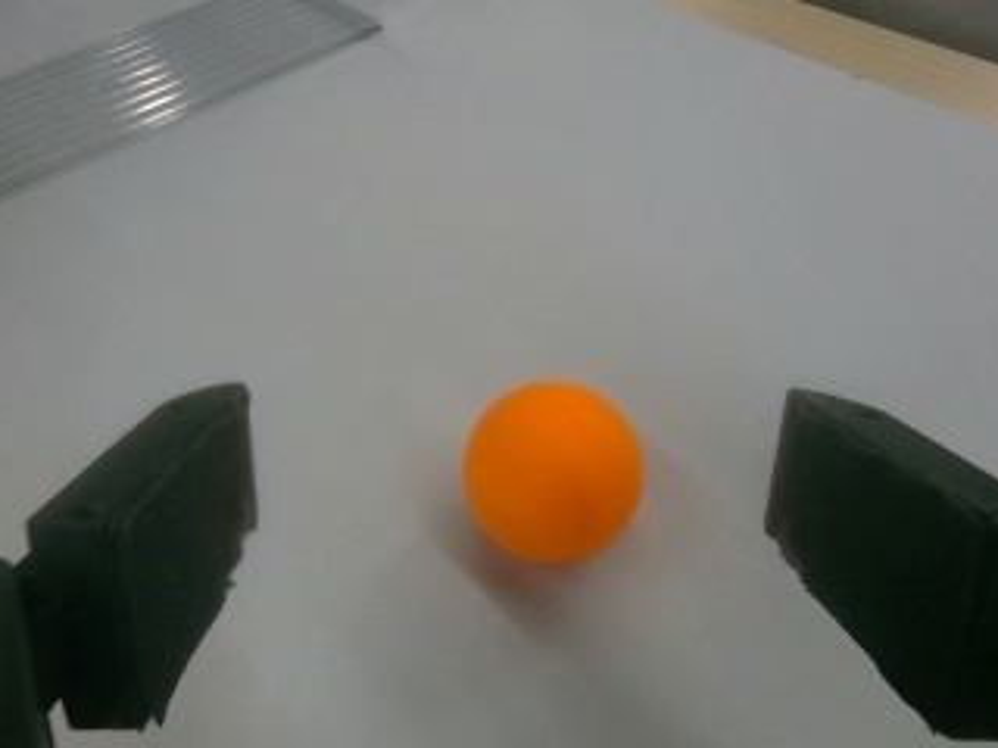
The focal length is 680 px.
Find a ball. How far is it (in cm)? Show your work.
Location: (553, 469)
Edge pixels: (553, 381), (553, 565)
Apparent size = 565 − 381 = 184 px
Real size ≈ 4.0 cm
Distance = focal length × real size ÷ apparent size = 680 × 4.0 ÷ 184 = 14.8 cm
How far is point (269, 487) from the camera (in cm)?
18.0
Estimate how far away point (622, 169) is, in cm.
25.8
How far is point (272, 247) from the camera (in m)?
0.240
